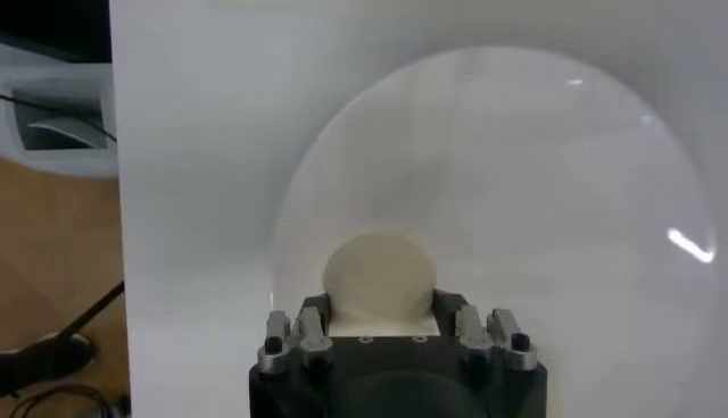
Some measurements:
Input: What's the depth of the surface at x=127, y=182 in this frame?
Output: 26.8cm
Input: Judging from the image, how far is the surface at x=127, y=182 from the surface at x=614, y=198?
Output: 35.3cm
Input: What's the camera depth reading for the surface at x=408, y=58?
Output: 26.8cm
